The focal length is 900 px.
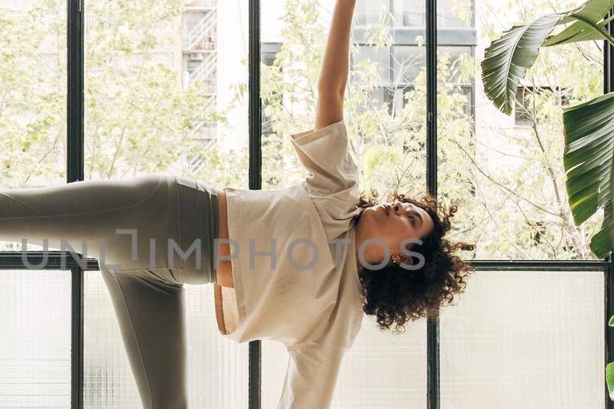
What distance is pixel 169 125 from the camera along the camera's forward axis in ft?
11.9

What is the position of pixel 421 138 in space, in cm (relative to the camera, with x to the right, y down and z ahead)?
(46, -26, 371)

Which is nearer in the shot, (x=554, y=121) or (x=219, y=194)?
(x=219, y=194)

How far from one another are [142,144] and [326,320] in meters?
1.67

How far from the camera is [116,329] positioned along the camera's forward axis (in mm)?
3568

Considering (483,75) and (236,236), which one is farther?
(483,75)

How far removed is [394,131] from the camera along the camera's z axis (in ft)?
12.2

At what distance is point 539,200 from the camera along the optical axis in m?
3.76

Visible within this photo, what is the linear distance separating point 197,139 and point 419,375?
1.30m

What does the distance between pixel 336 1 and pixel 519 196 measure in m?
1.81

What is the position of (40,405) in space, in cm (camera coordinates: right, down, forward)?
(-107, 81, 351)

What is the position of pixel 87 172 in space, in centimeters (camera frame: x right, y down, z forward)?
(-88, -13, 357)

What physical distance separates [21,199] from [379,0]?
7.15 ft

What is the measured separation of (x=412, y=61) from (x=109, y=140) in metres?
1.27

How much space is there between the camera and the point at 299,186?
89.6 inches

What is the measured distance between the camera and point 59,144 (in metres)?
3.56

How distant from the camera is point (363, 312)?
2.27 metres

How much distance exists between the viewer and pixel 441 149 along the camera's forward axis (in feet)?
12.2

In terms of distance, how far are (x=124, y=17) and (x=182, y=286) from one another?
172 centimetres

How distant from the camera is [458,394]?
12.1 ft
